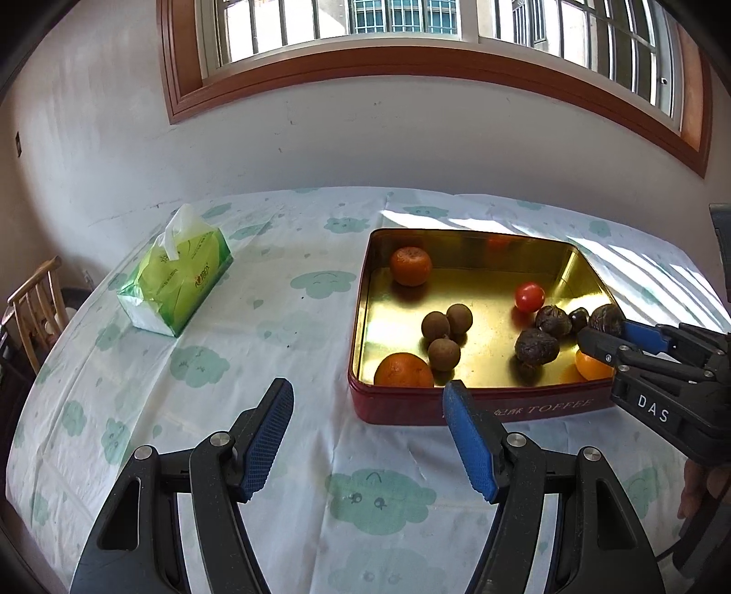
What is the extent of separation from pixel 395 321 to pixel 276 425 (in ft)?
0.562

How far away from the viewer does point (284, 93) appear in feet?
1.520

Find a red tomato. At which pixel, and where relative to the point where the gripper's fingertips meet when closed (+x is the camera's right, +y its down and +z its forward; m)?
[529, 297], offset (0.152, -0.046, 0.103)

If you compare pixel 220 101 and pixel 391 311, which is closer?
pixel 391 311

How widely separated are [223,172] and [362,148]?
384 millimetres

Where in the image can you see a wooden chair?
(34,306)

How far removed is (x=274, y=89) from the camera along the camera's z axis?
455 millimetres

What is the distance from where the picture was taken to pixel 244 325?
10.08 inches

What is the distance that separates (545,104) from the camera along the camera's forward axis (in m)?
0.376

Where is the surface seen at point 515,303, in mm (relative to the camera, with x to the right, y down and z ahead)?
(151, -6, 259)

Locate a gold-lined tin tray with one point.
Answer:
(366,293)

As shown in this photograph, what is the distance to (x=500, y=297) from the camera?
0.872 feet

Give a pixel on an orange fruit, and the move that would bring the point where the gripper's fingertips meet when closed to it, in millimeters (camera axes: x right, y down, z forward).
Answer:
(592, 366), offset (183, 12, 41)

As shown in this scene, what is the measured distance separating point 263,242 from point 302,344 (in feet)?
0.651

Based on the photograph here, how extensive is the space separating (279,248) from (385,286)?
0.525ft

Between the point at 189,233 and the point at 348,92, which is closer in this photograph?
the point at 189,233

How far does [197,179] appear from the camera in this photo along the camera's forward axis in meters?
0.635

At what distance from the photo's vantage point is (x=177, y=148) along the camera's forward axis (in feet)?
1.857

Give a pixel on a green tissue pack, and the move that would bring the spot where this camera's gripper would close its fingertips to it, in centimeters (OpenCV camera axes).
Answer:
(176, 281), offset (-19.9, -6.3, 11.3)

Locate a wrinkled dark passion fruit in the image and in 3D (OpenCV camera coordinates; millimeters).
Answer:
(606, 319), at (156, 7, 134)

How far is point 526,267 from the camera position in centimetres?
28.5

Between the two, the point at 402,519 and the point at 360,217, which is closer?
the point at 402,519

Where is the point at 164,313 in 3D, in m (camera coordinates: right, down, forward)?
(-0.204, 0.004, 0.229)
